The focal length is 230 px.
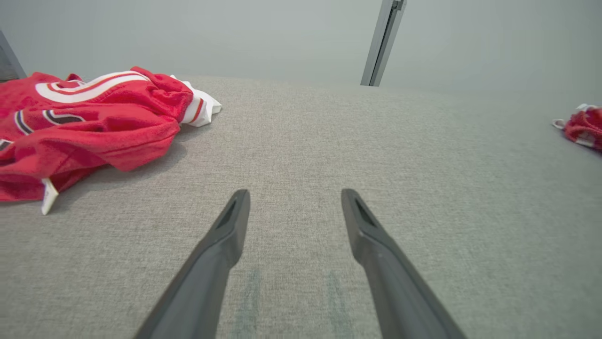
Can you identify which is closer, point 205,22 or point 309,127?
point 309,127

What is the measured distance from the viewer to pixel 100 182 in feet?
0.553

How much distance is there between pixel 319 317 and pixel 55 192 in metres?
0.181

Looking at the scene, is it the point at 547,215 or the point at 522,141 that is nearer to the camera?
the point at 547,215

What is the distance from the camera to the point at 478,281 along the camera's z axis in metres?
0.142

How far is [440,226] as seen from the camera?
0.168 m

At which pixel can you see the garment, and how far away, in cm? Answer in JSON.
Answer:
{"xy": [89, 122], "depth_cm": 14.6}

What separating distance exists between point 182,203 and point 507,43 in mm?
842

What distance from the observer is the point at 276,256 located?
0.466ft

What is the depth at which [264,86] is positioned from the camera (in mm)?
312

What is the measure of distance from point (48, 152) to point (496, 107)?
505 millimetres

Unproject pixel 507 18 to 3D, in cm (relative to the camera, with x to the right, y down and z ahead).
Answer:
(51.8, -36.2, 54.5)

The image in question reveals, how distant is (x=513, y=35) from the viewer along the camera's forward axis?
575 mm

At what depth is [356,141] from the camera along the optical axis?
0.232 meters

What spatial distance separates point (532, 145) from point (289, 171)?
29.7cm

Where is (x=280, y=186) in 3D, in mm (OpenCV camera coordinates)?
(-16, 18, 181)

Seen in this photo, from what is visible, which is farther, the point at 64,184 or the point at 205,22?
the point at 205,22

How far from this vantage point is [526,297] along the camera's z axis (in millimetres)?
137
